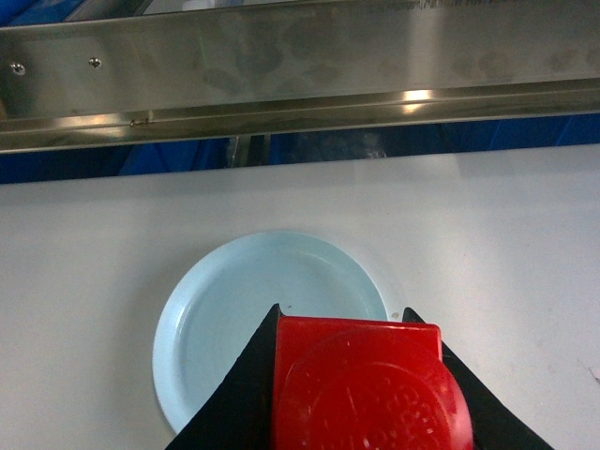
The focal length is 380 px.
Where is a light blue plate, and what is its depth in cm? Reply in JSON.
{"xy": [221, 300], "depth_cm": 32.4}
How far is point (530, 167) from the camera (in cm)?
38.9
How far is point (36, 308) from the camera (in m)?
0.337
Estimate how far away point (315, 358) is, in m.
0.069
